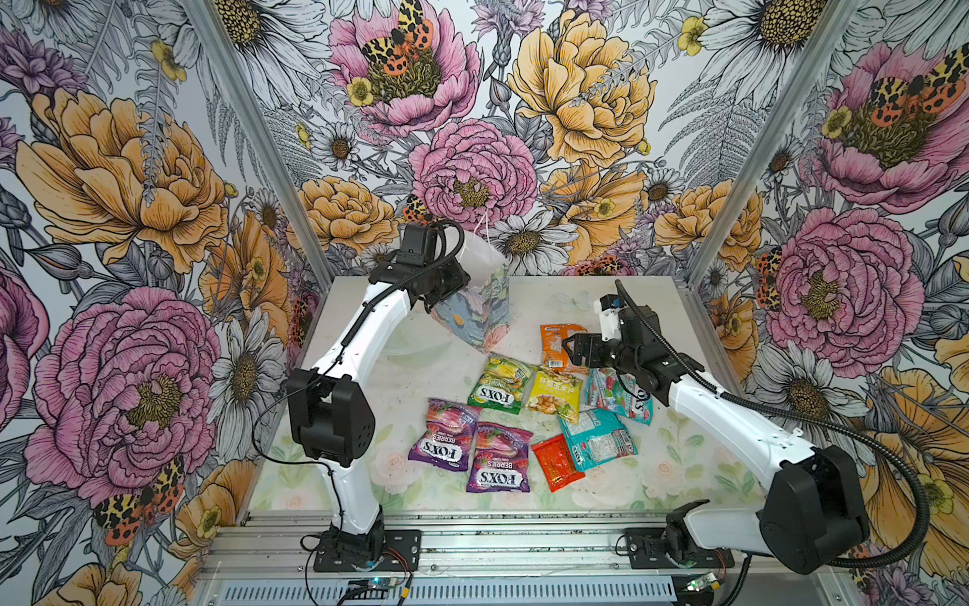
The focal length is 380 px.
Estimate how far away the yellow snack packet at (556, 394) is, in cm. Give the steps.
Opposite edges: (532, 385), (580, 402)
Real size ≈ 12.3 cm
Size in pixels = √((580 - 532)² + (402 - 385)²) = 51 px
Depth = focal length × real size / size in pixels = 380 × 12.3 / 51 = 91.6 cm
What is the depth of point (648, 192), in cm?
104.8
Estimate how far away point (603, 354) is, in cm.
75.1
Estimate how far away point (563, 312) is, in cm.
116.6
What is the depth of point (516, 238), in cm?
116.3
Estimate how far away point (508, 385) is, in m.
0.961
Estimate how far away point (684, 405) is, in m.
0.571
